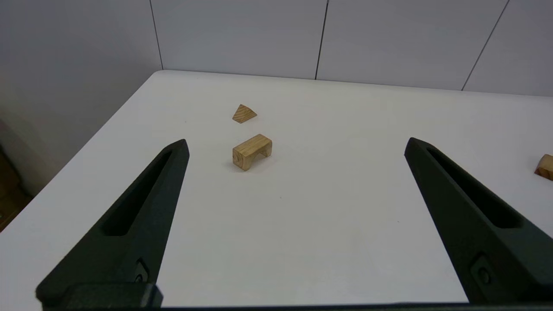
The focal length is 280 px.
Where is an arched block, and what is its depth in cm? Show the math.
Pixel: (251, 151)
Opposite edges: (233, 163), (270, 139)
Apparent span = √((270 - 233)² + (163 - 139)²) = 44 px
Real span ≈ 6.9 cm
Distance = focal length × real span / apparent span = 280 × 6.9 / 44 = 43.9 cm
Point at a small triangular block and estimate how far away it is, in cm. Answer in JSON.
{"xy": [244, 114], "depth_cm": 54.8}
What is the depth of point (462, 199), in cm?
8.5
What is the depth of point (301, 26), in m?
0.644
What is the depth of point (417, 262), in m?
0.326
